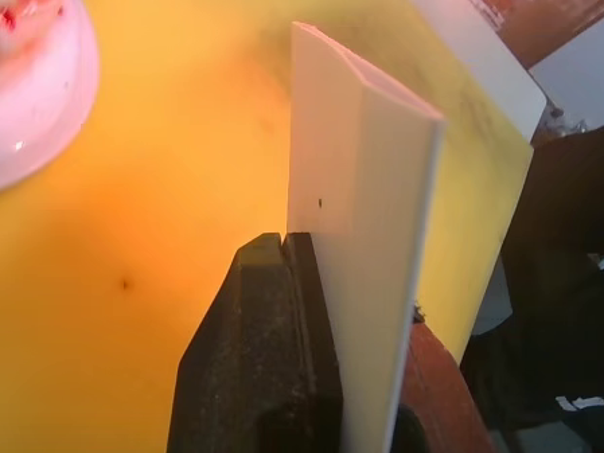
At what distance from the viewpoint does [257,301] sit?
6.9cm

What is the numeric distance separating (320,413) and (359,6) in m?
0.325

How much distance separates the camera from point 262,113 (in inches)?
8.48

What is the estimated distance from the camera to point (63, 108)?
0.453ft

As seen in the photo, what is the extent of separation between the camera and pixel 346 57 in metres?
0.068

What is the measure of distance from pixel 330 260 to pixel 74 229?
9.1cm

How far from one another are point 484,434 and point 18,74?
0.128 m

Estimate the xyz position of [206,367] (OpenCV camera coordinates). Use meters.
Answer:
(-0.012, 0.017, 0.063)

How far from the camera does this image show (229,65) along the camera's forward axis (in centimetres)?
21.6

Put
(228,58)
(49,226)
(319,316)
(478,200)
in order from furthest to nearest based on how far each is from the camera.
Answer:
(478,200) > (228,58) > (49,226) > (319,316)

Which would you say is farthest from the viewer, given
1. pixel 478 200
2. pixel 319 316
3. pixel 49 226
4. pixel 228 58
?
pixel 478 200

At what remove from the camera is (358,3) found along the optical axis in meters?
0.342

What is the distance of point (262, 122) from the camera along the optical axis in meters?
0.212

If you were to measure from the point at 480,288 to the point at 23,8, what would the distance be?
0.750 feet

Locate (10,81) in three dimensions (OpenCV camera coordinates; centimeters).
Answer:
(-7.3, -3.6, 12.5)

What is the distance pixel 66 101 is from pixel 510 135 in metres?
0.347

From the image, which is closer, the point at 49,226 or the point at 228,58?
the point at 49,226

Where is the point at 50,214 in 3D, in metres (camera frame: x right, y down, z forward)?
(-0.065, -0.003, 0.132)

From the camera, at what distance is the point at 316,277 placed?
0.244 feet

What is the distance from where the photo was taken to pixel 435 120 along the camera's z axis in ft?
0.156

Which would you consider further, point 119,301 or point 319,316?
point 119,301
